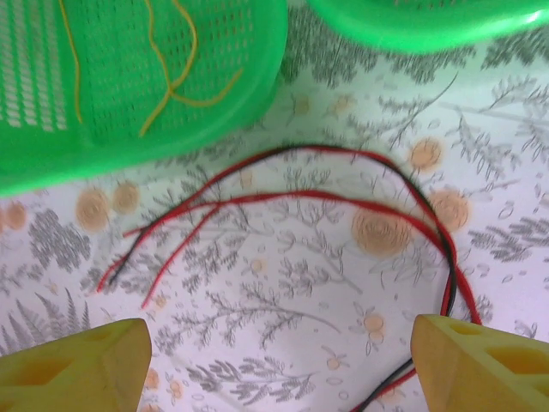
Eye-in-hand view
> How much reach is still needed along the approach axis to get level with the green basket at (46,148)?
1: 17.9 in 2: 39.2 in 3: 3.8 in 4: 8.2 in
4
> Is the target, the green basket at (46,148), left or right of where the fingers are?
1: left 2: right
1
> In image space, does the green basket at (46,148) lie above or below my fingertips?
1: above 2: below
1
